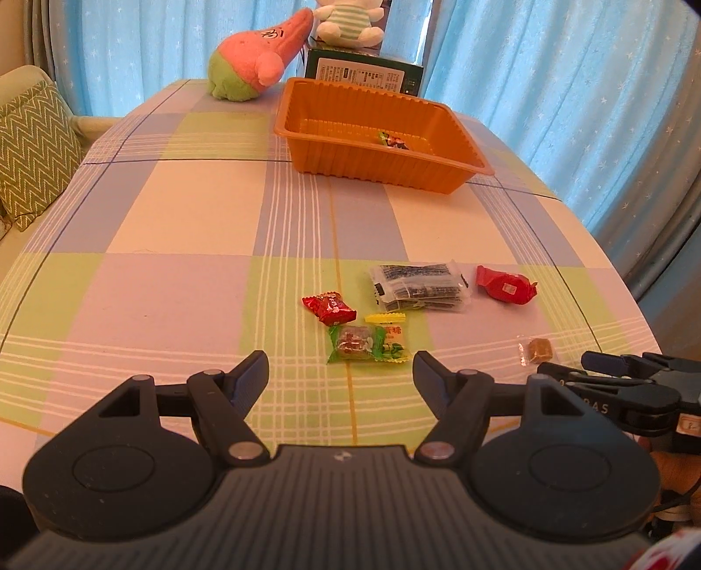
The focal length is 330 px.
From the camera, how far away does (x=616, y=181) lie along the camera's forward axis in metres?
0.753

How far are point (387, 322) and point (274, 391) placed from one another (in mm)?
101

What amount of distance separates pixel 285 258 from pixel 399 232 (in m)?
0.127

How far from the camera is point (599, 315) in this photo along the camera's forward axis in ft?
1.037

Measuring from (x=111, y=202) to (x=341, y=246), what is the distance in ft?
0.867

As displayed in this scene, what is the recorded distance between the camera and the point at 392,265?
0.915ft

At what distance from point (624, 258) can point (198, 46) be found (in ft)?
5.497

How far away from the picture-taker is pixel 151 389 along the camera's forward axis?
0.259ft

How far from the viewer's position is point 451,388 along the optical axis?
3.78 inches

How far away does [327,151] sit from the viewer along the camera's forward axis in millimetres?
348

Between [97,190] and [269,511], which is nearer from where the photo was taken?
[269,511]

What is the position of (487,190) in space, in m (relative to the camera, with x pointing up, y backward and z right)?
(0.134, -0.459, 0.223)

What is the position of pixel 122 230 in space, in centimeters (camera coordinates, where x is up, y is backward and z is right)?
(4.6, -26.9, -21.7)

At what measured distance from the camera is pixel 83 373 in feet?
0.564

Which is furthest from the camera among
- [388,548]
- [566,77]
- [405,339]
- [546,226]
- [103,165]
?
[566,77]

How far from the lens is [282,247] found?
0.965 feet

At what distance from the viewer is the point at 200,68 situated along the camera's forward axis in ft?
2.508

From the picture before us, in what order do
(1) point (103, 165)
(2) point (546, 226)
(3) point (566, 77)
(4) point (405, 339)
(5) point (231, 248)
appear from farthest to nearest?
(3) point (566, 77), (2) point (546, 226), (1) point (103, 165), (5) point (231, 248), (4) point (405, 339)

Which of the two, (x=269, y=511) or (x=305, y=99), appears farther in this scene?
(x=305, y=99)

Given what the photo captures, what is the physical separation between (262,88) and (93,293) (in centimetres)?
46.6

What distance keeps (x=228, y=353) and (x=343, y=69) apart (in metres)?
0.479

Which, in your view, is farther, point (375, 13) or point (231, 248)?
point (375, 13)

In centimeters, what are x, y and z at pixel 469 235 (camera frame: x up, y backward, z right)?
(4.9, -36.5, 14.9)
